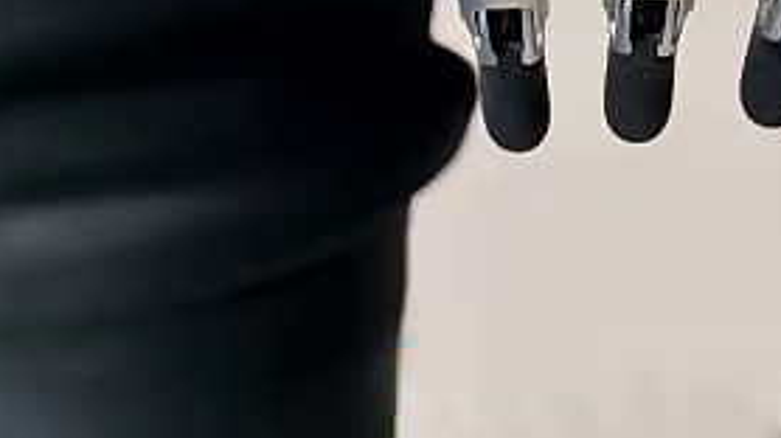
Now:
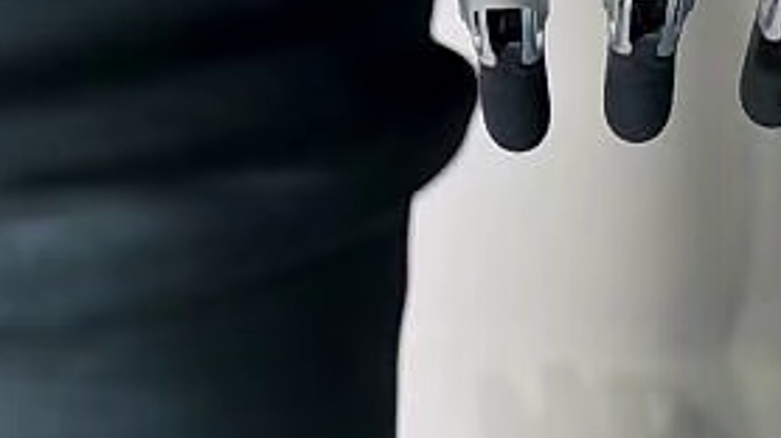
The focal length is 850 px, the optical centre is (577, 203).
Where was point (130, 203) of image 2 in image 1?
on the gripper
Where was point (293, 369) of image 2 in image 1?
on the gripper
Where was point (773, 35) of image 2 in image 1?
on the gripper
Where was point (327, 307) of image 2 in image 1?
on the gripper
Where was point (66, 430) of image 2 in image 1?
on the gripper
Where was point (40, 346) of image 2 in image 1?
on the gripper
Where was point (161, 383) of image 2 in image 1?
on the gripper
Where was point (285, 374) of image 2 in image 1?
on the gripper
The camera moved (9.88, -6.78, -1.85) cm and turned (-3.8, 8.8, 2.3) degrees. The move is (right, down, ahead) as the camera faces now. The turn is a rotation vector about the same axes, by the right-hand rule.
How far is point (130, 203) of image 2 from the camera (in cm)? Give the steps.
In image 1: it moves with the camera, so can't triangulate
Estimated depth ≈ 5.2 cm
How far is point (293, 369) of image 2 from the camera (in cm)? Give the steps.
In image 1: it moves with the camera, so can't triangulate
Estimated depth ≈ 6.1 cm
